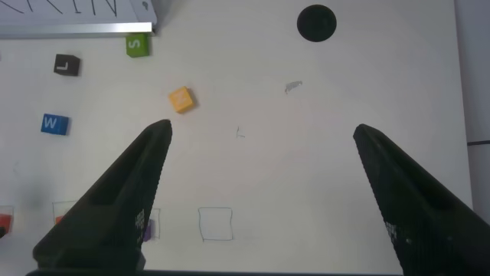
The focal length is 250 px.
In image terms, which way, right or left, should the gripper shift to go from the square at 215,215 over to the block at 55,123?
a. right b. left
b
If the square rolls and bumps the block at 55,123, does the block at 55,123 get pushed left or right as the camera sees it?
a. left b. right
a
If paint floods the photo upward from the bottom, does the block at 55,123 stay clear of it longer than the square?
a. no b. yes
b
